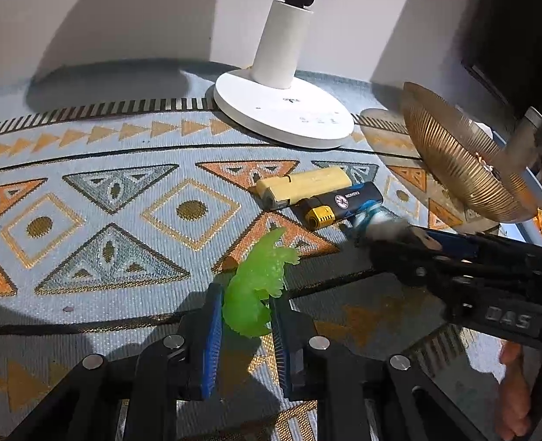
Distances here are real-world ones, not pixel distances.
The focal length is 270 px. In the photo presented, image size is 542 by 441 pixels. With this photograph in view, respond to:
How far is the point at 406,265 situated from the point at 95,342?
0.533ft

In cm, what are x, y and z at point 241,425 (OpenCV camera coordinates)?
(-1.0, 9.1, 9.2)

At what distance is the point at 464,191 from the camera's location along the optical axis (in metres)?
0.242

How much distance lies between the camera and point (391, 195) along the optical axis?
0.781ft

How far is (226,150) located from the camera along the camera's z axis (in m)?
0.208

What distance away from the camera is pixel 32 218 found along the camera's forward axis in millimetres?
117

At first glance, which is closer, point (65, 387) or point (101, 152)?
point (65, 387)

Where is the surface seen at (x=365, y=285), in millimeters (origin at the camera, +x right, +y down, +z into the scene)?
(61, 42, 162)

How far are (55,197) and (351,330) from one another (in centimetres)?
20.2

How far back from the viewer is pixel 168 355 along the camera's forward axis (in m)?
0.067

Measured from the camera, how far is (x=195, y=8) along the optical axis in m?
0.235

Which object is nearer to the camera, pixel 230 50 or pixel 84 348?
pixel 84 348

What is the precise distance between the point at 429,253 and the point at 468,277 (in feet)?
0.116

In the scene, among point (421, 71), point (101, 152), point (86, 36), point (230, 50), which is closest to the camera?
point (101, 152)

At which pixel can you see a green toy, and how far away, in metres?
(259, 280), 0.113 metres

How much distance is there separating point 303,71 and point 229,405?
1.326ft

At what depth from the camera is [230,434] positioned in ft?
0.290

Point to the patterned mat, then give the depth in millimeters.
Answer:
[82,210], 135 millimeters

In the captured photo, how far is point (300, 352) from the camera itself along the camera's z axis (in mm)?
74
